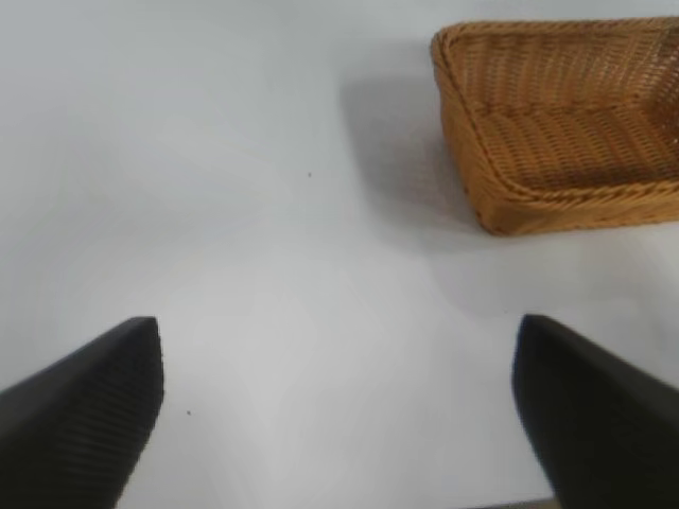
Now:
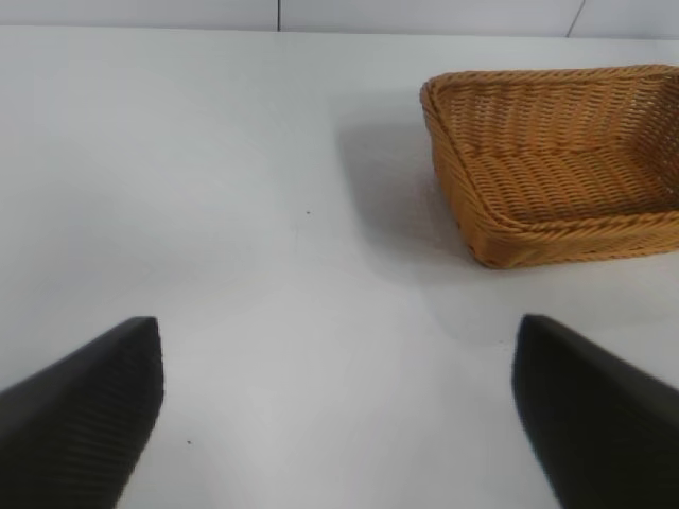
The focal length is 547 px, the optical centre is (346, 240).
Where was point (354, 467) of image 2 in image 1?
[354, 437]
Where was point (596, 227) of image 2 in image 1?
[611, 196]
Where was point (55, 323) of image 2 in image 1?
[48, 288]
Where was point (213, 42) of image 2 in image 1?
out of view
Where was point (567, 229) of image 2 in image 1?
[580, 198]
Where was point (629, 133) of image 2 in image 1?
[648, 90]
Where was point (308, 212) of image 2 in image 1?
[309, 172]
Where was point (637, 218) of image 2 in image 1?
[653, 187]
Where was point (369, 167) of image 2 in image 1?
[374, 124]
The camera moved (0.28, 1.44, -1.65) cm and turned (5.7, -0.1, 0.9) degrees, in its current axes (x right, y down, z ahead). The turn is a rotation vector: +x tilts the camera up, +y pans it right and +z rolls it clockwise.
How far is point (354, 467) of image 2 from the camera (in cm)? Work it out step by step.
Match in image 1: (354, 437)
Lens distortion: small
Corrected for the turn = (354, 437) rotated by (-5.7, 0.1, -0.9) degrees = (359, 501)
Disparity in y = 501 - 467 = 34 px
Pixels from centre = 501 - 240 = 261 px
Depth = (focal length × move down - pixels from centre × move ahead) / disparity = (547 × 1.44 - 261 × (-1.65)) / 34 = (787.68 - (-430.65)) / 34 = 1218.33 / 34 = 35.8 cm
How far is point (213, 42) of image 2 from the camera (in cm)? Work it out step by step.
Match in image 1: out of view, so can't triangulate
Estimated depth ≈ 63.8 cm
